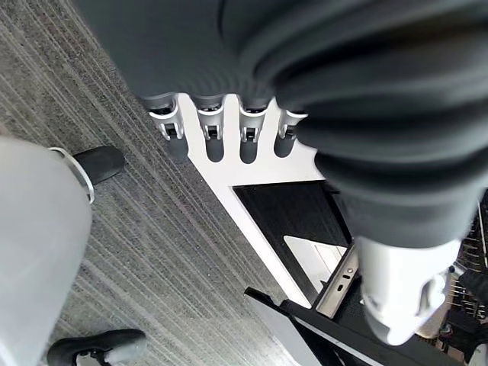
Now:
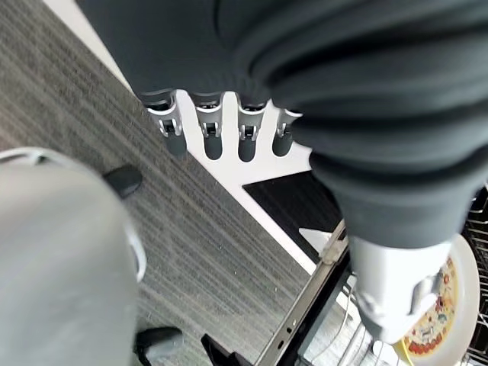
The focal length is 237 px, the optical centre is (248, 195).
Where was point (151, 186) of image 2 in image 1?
[133, 173]
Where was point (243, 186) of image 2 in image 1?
[228, 187]
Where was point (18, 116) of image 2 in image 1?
out of view
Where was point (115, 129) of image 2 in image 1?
[100, 104]
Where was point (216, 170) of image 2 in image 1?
[203, 166]
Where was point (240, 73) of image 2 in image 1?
on the gripper
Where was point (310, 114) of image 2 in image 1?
on the gripper
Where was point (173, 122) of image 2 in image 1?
on the gripper
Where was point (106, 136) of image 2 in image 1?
[88, 111]
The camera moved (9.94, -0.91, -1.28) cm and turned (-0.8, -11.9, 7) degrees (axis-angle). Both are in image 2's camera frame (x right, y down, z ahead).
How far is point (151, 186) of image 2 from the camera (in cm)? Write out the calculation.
Same point in image 1: (133, 173)
Lens distortion: small
Corrected for the turn = (133, 173) rotated by (0.8, 11.9, -7) degrees = (187, 182)
Disparity in x = 187 − 151 = 36 px
Pixels from centre = 187 − 248 = -61 px
Depth = (focal length × move right − pixels from centre × move ahead) ÷ disparity = (237 × 9.94 − (-61) × (-1.28)) ÷ 36 = (2355.78 − 78.08) ÷ 36 = 2277.7 ÷ 36 = 63.3 cm
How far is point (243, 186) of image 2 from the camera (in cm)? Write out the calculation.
Same point in image 1: (228, 187)
Lens distortion: small
Corrected for the turn = (228, 187) rotated by (0.8, 11.9, -7) degrees = (276, 183)
Disparity in x = 276 − 243 = 33 px
Pixels from centre = 276 − 248 = 28 px
Depth = (focal length × move right − pixels from centre × move ahead) ÷ disparity = (237 × 9.94 − 28 × (-1.28)) ÷ 33 = (2355.78 − (-35.84)) ÷ 33 = 2391.62 ÷ 33 = 72.5 cm
